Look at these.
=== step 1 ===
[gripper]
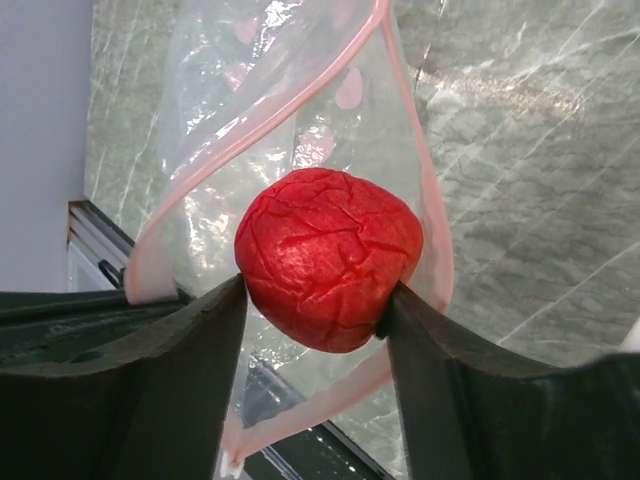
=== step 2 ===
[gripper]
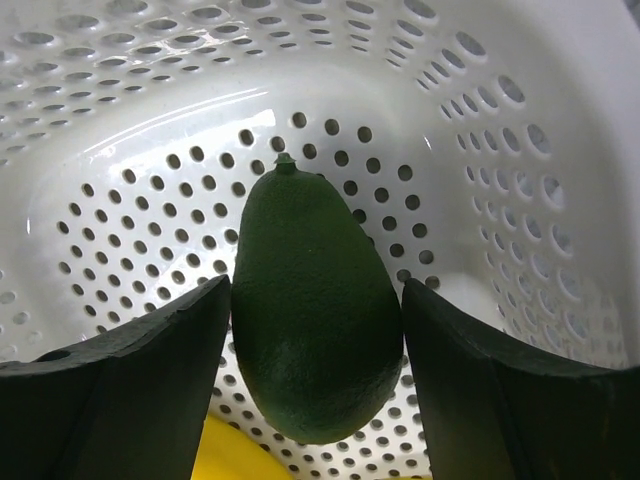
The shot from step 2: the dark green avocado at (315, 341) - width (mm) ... 54
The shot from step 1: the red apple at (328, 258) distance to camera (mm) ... 121
